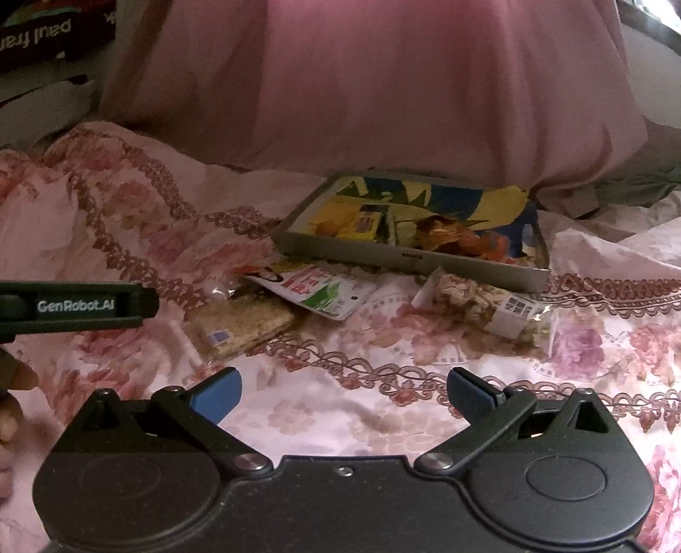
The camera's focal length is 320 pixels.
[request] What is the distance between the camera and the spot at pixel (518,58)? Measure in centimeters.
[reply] 39
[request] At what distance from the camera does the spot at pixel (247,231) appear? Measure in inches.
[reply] 18
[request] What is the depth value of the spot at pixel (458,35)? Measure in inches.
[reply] 17
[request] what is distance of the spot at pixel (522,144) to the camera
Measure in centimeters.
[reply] 48
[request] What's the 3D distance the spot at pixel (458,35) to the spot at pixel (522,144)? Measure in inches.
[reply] 10
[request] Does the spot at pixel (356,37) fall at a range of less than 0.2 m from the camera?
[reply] no
